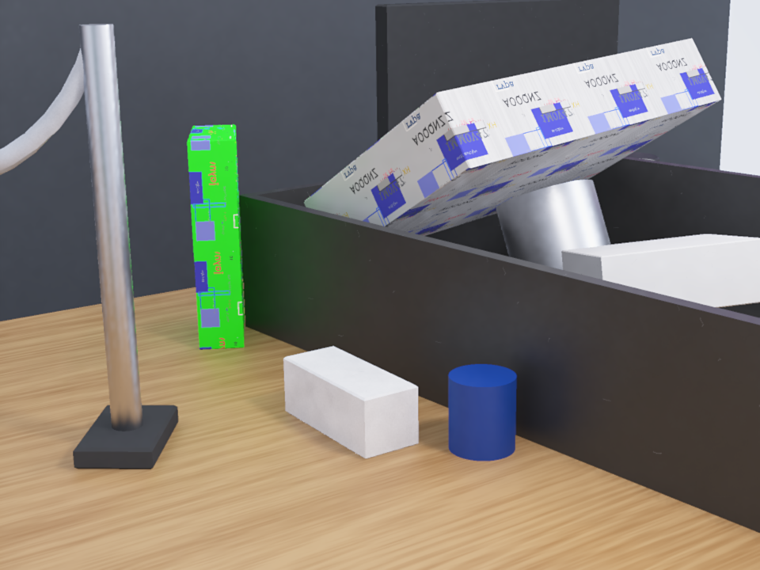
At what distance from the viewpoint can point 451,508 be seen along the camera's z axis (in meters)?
0.682

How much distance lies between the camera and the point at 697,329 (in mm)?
654

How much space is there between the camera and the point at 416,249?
0.833 metres

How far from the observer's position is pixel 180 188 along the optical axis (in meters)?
4.041

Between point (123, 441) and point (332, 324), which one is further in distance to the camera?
point (332, 324)

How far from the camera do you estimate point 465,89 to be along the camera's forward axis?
83.6cm

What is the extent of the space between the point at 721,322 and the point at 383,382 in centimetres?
23.1

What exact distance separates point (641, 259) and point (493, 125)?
155 millimetres

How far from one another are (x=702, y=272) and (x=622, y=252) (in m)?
0.063

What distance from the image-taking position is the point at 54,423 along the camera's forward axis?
2.687 ft

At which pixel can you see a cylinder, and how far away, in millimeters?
[481,412], 737 millimeters

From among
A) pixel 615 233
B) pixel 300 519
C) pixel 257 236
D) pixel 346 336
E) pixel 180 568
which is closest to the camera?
pixel 180 568

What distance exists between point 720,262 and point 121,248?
45.1 cm

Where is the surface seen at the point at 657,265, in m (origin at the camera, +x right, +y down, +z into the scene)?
(0.211, -0.015, 0.877)

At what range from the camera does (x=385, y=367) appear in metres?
0.887

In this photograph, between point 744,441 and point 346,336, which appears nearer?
point 744,441

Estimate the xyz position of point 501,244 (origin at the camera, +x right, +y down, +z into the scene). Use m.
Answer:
(0.128, -0.043, 1.214)

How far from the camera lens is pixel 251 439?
786mm
